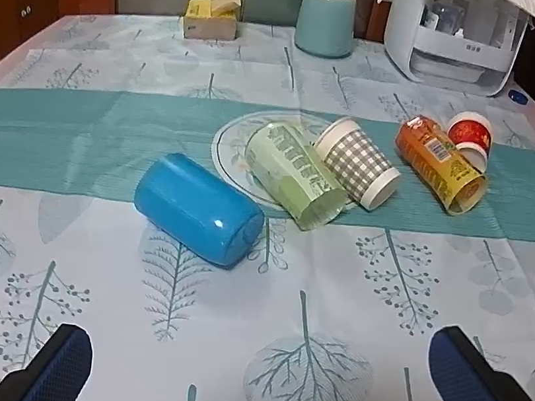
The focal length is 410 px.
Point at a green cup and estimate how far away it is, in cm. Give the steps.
Pixel: (295, 173)
Endpoints: (256, 130), (331, 221)
Span in the image = sqrt((331 - 256)^2 + (221 - 130)^2) = 118 px
Physical span ≈ 14.8 cm
Depth = focal length * physical span / span in the image = 410 * 14.8 / 118 = 51.4 cm
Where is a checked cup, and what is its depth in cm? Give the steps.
Pixel: (356, 170)
Endpoints: (326, 128), (386, 199)
Span in the image = sqrt((386 - 326)^2 + (199 - 128)^2) = 93 px
Physical span ≈ 12.2 cm
Depth = focal length * physical span / span in the image = 410 * 12.2 / 93 = 53.8 cm
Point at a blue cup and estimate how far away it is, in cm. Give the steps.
Pixel: (199, 209)
Endpoints: (144, 173), (253, 246)
Span in the image = sqrt((253 - 144)^2 + (246 - 173)^2) = 131 px
Physical span ≈ 14.4 cm
Depth = focal length * physical span / span in the image = 410 * 14.4 / 131 = 45.1 cm
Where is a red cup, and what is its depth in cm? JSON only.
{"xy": [468, 133], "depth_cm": 60.8}
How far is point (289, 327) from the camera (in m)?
0.398
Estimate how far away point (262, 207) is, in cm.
52.2
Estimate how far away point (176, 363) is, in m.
0.354
